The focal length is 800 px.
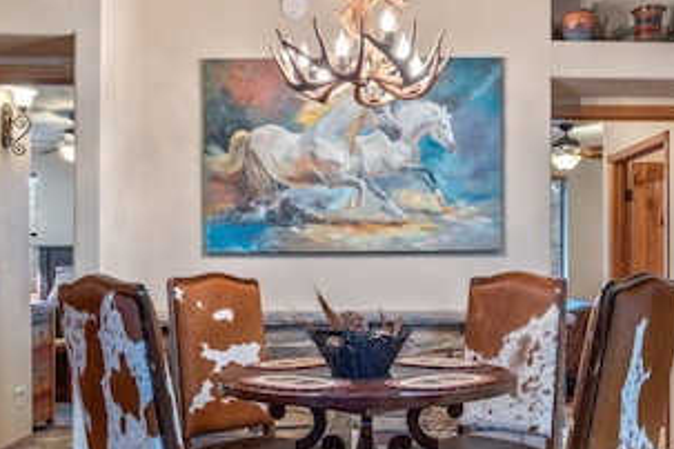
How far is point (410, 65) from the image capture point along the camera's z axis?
2.64 meters

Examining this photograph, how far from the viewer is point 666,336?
6.49ft

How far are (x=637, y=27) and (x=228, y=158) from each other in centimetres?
211

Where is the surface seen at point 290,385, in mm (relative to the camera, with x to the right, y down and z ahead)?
(-126, 438, 2150)

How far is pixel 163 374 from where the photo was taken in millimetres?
1775

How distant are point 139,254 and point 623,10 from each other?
2.78m

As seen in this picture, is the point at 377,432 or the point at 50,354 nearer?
the point at 377,432

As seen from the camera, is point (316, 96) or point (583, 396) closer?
point (583, 396)

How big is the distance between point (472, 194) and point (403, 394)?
1.95 metres

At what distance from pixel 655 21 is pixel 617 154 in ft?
5.47

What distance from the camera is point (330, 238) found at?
12.5 feet

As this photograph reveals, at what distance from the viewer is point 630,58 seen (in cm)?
388

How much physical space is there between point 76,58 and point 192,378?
1.33 m

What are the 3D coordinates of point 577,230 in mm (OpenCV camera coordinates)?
(2831, 74, 9415)

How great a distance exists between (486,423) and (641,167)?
3.15 meters

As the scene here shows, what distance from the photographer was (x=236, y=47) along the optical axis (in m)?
3.88

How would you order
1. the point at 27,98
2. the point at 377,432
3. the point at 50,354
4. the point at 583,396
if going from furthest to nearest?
the point at 50,354, the point at 27,98, the point at 377,432, the point at 583,396

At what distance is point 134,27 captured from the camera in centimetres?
372

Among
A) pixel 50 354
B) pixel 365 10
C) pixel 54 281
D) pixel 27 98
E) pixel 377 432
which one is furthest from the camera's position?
pixel 54 281

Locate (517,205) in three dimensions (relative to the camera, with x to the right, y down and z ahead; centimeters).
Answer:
(86, -9, 383)

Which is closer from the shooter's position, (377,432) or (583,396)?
(583,396)

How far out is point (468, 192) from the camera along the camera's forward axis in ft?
12.5

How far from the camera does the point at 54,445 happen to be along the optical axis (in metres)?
5.19
